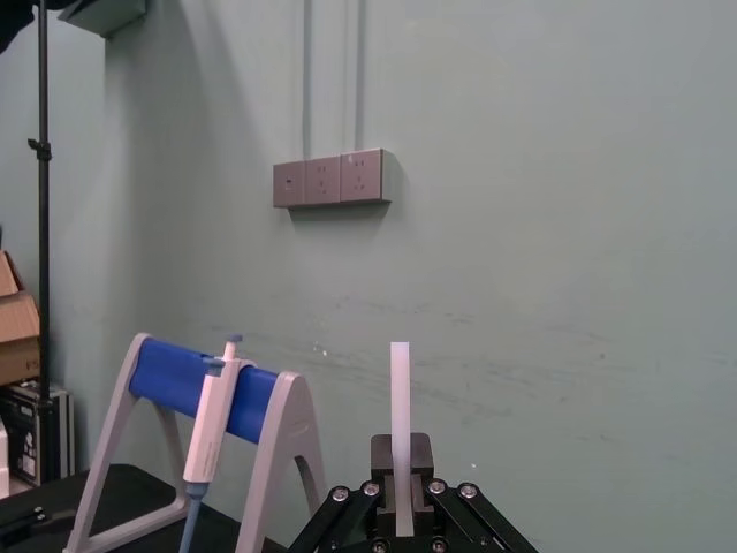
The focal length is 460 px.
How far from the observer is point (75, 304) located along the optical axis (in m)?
1.50

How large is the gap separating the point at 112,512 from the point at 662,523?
76.3 centimetres

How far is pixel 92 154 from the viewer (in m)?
1.40

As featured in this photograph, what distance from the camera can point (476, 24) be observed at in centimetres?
69.8

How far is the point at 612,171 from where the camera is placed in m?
0.60

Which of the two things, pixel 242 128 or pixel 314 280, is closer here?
pixel 314 280

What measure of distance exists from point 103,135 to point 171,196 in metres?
0.41

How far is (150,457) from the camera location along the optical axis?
4.255 ft

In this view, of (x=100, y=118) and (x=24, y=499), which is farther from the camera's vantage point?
(x=100, y=118)

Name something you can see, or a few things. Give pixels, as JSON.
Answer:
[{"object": "rod", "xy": [399, 404]}]

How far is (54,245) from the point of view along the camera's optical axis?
5.161ft

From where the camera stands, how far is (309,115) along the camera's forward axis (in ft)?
2.93

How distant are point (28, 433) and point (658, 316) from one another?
5.722 ft

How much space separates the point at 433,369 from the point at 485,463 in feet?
0.55

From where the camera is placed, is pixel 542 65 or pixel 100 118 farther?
pixel 100 118

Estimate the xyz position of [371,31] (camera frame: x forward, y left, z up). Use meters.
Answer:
(0.805, 0.003, 0.451)

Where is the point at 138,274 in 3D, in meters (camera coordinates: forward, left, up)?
(1.267, 0.658, 0.026)

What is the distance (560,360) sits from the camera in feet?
2.12
